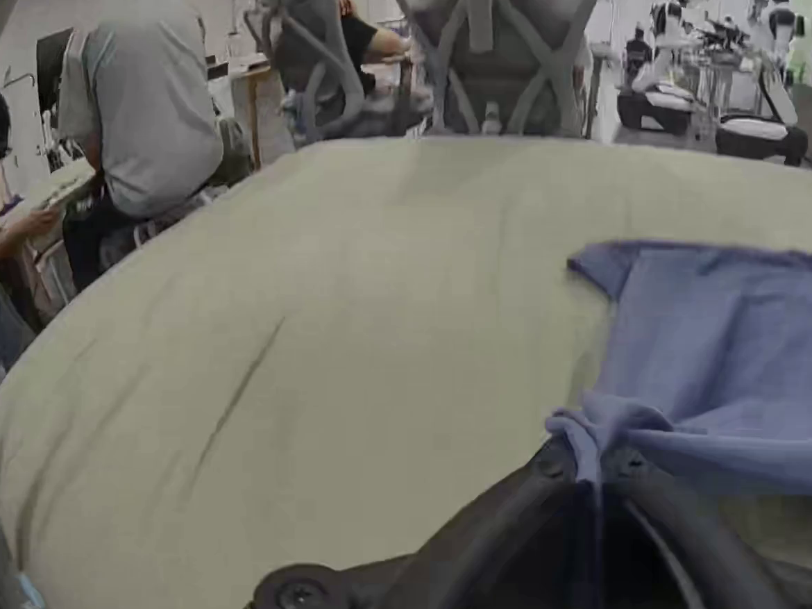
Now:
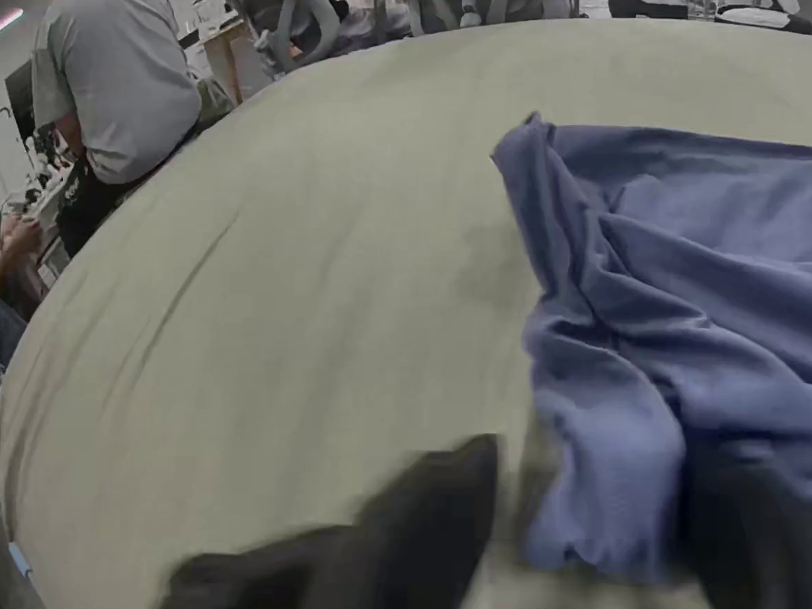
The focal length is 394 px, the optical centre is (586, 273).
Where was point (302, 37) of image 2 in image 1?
[327, 103]
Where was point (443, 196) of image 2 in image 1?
[482, 366]
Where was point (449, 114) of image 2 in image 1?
[478, 263]
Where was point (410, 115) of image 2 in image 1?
[442, 254]
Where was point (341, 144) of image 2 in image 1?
[378, 273]
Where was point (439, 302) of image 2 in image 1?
[488, 471]
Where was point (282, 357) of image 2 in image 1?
[355, 497]
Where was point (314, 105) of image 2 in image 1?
[344, 206]
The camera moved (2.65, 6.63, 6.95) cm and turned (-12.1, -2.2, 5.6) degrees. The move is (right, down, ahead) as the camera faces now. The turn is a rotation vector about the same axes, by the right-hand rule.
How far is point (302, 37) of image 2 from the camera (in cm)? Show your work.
Same point in image 1: (327, 103)
Lens distortion: too large to triangulate
Estimated depth ≈ 99.5 cm
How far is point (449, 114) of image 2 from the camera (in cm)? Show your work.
Same point in image 1: (478, 263)
Lens distortion: too large to triangulate
Estimated depth ≈ 35.7 cm
